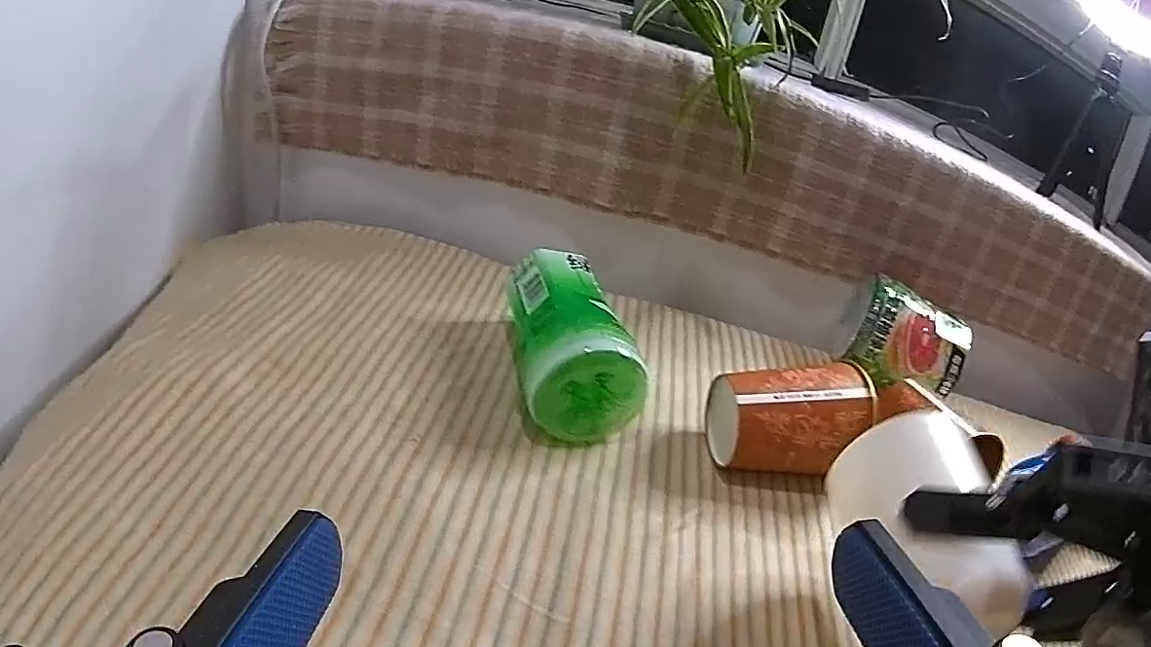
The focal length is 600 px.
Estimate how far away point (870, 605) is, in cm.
8.9
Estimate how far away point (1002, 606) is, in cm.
18.0
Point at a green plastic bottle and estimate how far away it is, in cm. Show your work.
Pixel: (580, 366)
Edge pixels: (517, 370), (618, 320)
Apparent size = √((618 - 517)² + (370 - 320)²) = 113 px
Actual size ≈ 5.9 cm
Depth = focal length · actual size / apparent size = 600 · 5.9 / 113 = 31.3 cm
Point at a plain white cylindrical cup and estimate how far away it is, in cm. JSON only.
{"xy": [906, 454], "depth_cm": 22.4}
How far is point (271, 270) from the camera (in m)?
0.39
